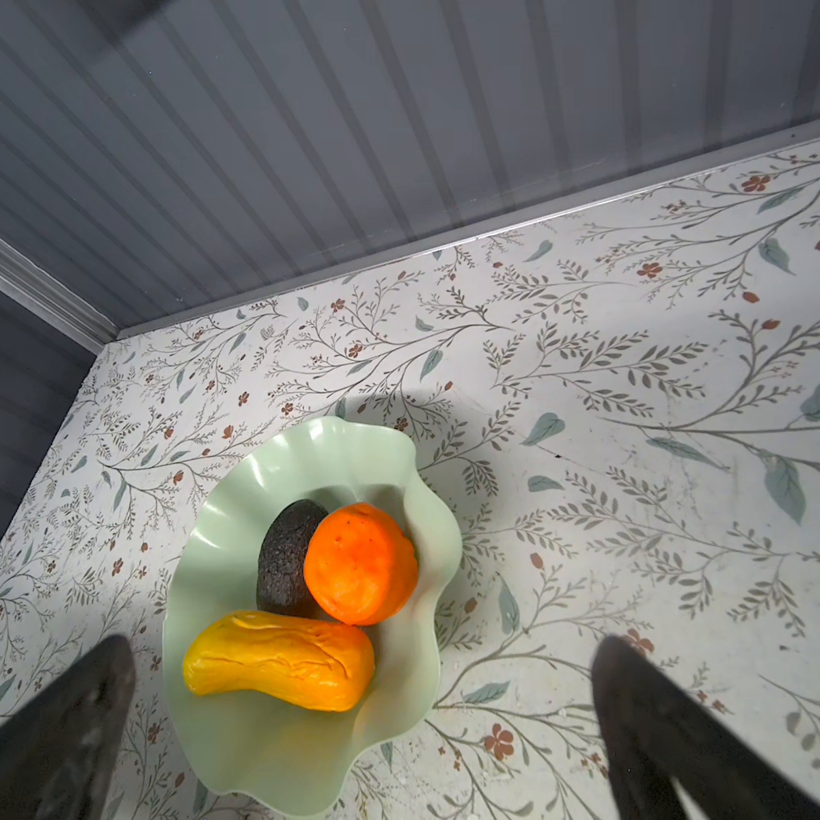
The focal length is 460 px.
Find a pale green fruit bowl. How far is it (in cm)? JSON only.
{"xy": [267, 749], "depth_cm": 27.3}
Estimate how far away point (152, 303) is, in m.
0.75
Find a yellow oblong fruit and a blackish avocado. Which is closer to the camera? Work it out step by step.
Yellow oblong fruit: pixel (294, 659), depth: about 27.9 cm
Blackish avocado: pixel (281, 579), depth: about 32.5 cm
Depths: 27.9 < 32.5
Closer: yellow oblong fruit
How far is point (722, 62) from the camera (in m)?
0.34
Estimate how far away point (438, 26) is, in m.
0.36
